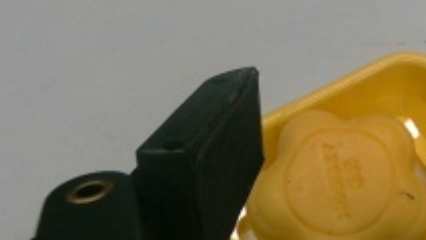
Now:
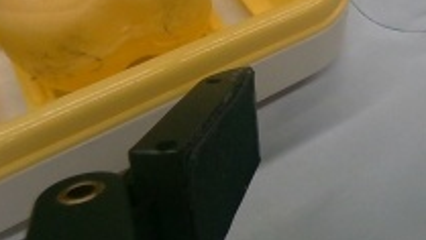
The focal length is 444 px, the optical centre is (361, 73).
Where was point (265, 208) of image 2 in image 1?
out of view
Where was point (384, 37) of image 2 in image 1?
out of view
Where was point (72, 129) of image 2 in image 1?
out of view
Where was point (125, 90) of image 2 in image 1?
out of view
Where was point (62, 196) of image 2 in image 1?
on the gripper
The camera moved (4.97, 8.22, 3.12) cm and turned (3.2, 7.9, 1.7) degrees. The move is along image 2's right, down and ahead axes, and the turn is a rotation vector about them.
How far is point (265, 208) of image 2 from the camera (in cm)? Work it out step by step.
Match in image 1: out of view, so can't triangulate
Depth: about 12.1 cm
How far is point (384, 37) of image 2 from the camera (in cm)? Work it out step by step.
Match in image 1: out of view, so can't triangulate
Depth: about 16.1 cm
